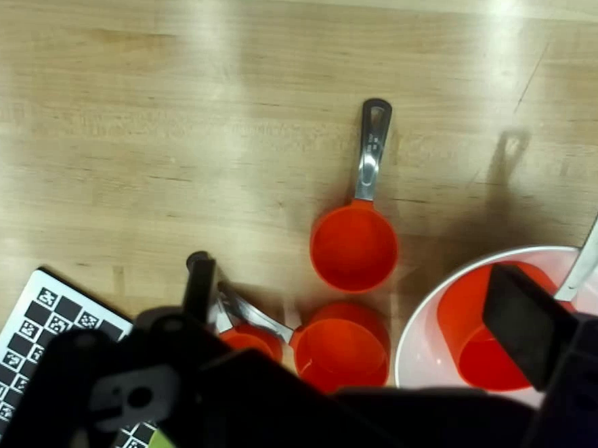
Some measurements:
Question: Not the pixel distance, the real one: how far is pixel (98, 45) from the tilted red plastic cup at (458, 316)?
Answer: 12.5 inches

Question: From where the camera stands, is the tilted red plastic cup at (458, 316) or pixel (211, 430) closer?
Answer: Pixel (211, 430)

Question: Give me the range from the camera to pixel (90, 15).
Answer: 13.3 inches

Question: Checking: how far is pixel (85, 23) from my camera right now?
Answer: 13.4 inches

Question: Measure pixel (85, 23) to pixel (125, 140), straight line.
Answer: 3.3 inches

